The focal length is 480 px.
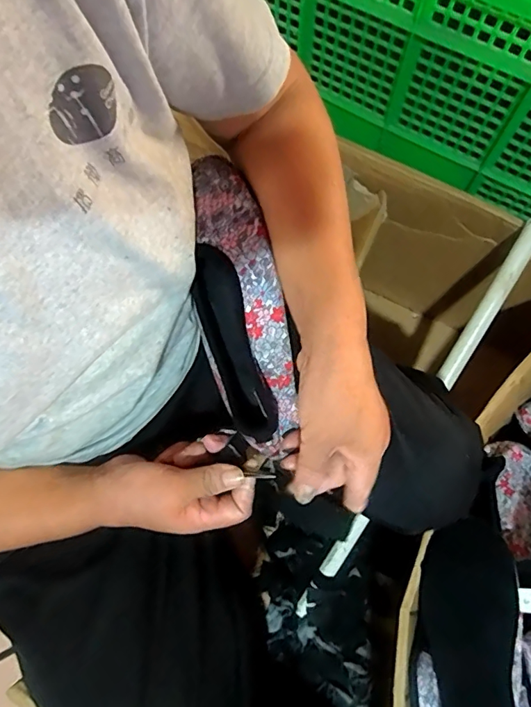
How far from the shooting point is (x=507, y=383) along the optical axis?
1.876 ft

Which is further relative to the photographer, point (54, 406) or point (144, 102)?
point (54, 406)

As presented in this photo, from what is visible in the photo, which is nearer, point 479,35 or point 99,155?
point 99,155

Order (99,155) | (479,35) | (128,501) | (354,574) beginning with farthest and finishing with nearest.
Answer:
(354,574) → (479,35) → (128,501) → (99,155)

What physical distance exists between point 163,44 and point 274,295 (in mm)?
181

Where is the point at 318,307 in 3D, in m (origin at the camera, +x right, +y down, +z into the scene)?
(0.037, -0.032, 0.334)

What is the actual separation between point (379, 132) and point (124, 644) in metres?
0.668

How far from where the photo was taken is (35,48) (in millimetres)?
216

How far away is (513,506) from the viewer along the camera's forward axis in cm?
56.8

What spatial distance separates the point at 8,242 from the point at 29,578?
284mm

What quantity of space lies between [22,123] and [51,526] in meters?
0.285

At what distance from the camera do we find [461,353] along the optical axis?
2.024 feet

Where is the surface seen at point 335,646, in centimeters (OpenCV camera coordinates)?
(10.0, 42.1, 68.3)

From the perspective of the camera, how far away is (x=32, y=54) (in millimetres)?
216

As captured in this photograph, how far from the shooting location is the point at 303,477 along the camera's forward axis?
0.351m

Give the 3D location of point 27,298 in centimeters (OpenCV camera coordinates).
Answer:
(-13.5, -3.1, 27.0)

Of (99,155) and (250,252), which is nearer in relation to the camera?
(99,155)

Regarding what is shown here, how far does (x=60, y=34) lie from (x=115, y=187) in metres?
0.084

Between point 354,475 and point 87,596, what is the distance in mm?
235

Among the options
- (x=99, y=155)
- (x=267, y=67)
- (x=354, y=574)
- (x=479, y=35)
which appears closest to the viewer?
(x=99, y=155)

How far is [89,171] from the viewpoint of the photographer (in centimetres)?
27.2

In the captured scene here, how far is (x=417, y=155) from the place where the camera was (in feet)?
2.179

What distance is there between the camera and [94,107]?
0.821ft
